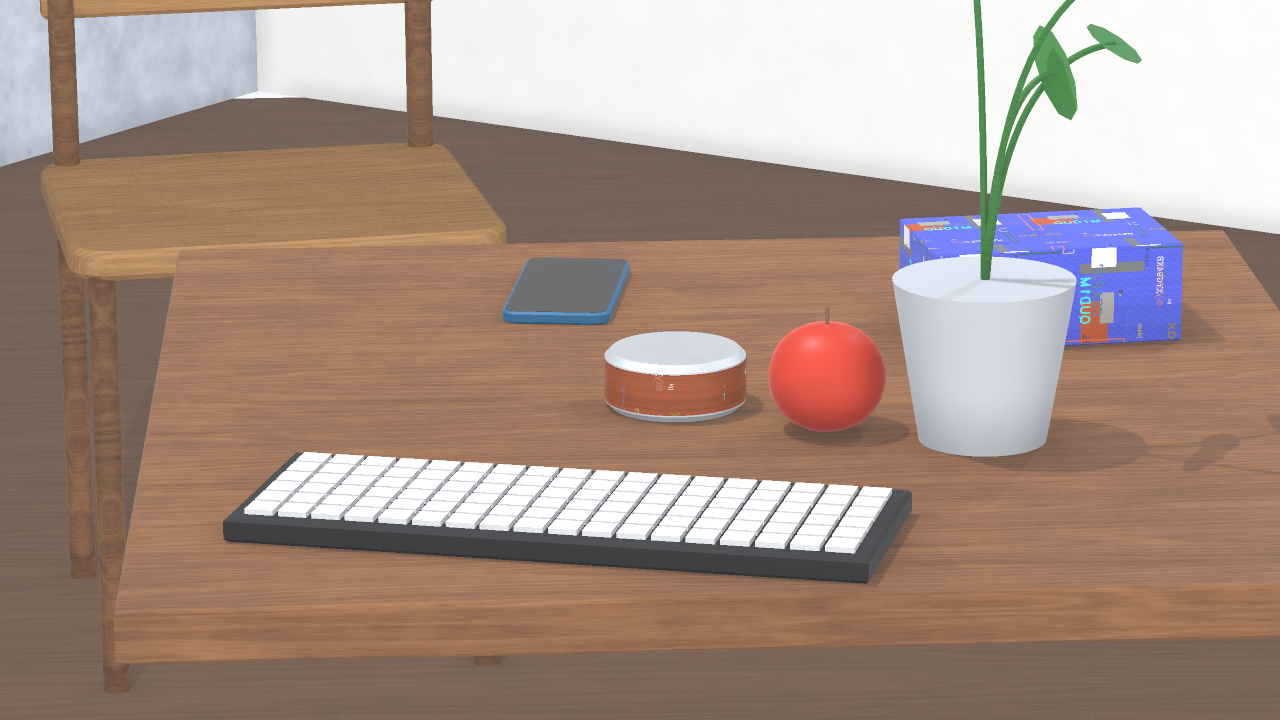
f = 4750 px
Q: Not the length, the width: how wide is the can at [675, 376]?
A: Approximately 0.3 feet
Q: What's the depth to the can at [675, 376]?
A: Approximately 9.2 feet
